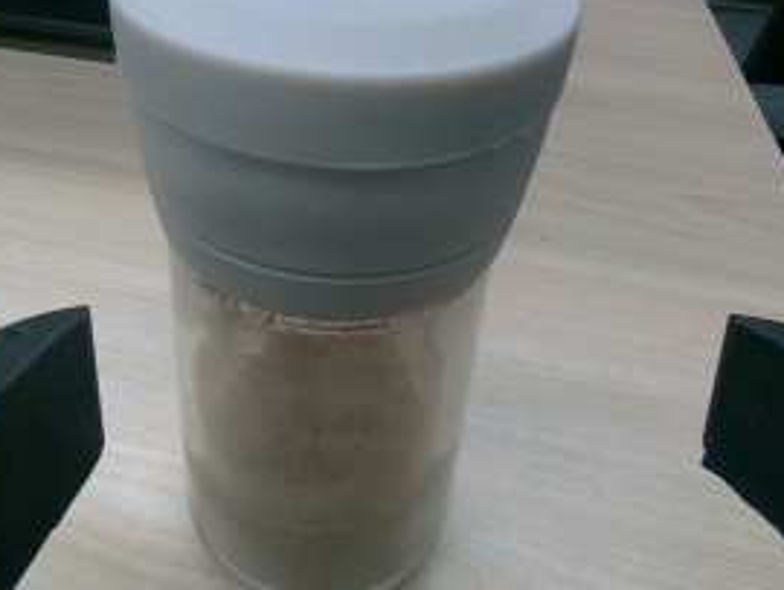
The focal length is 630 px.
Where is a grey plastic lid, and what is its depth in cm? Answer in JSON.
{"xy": [344, 68], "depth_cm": 8.3}
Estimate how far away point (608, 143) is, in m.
0.398
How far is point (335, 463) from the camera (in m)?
0.140
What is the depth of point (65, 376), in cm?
8.0
